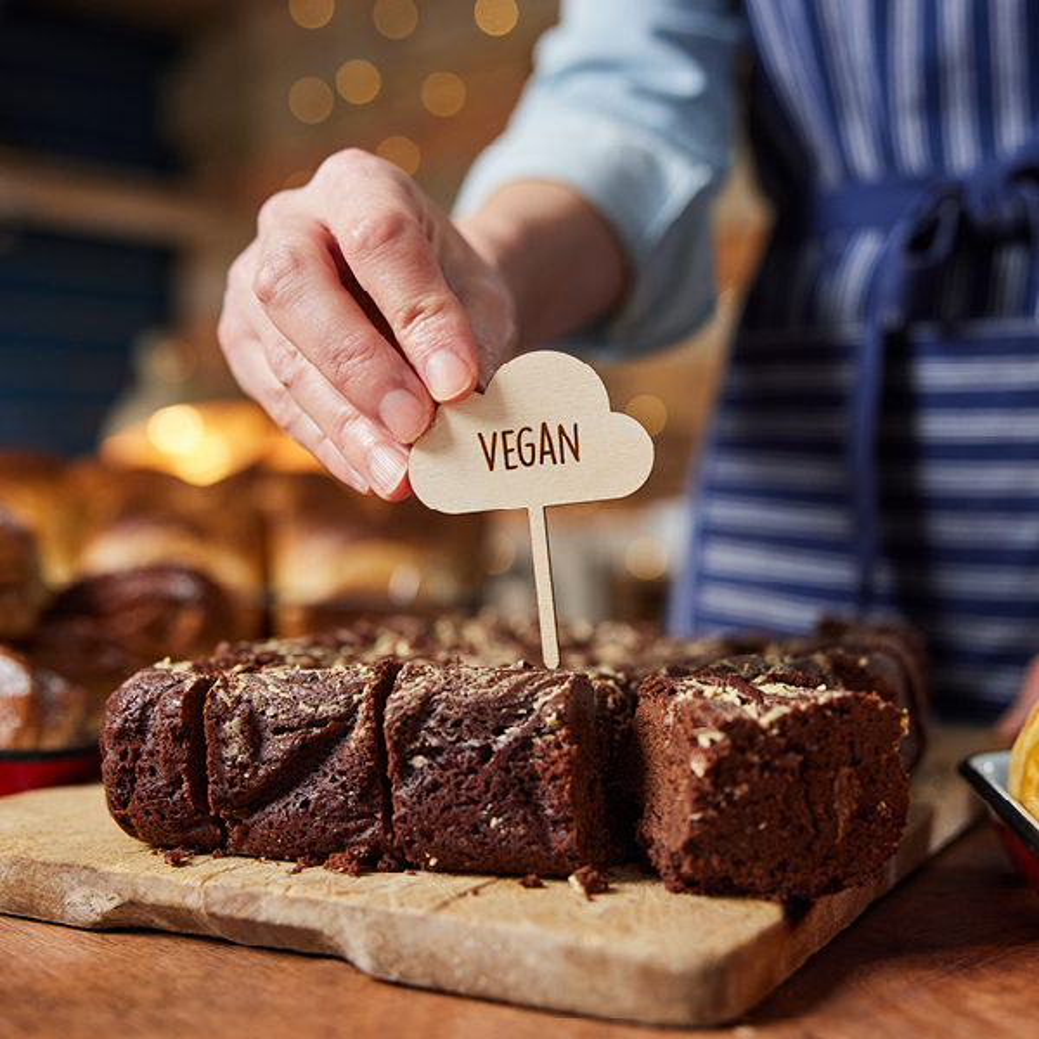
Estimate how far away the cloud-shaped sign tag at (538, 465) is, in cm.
50.2
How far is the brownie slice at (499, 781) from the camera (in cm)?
48.1
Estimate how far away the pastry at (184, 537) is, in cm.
106.8
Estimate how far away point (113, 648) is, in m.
0.698
